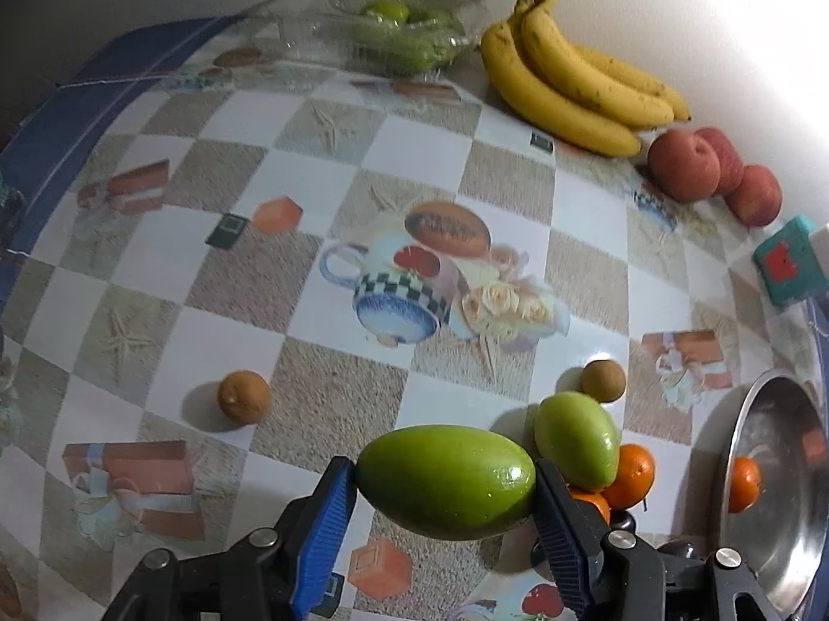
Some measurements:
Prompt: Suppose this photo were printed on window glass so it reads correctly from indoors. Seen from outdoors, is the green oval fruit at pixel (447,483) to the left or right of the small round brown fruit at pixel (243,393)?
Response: left

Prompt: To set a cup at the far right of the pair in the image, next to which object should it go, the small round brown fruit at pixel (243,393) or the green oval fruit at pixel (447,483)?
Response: the green oval fruit

